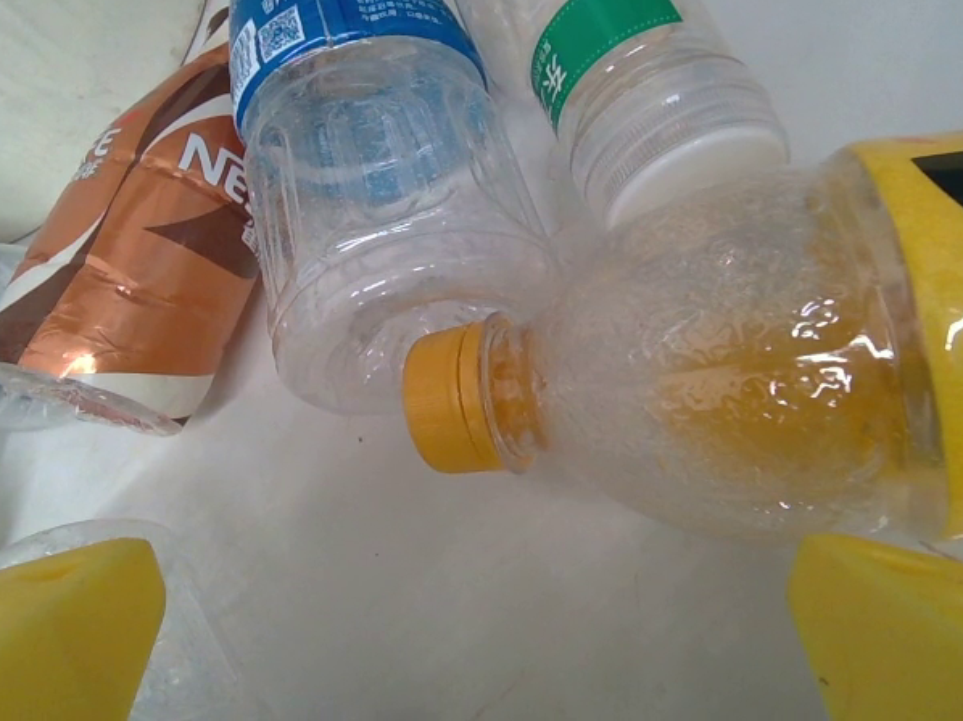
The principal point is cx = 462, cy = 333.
Assuming camera axes x right, y down, z forward, what's the position vector of the blue label with respect to the gripper fingertips, in cm?
[-4.0, -11.5, 5.7]

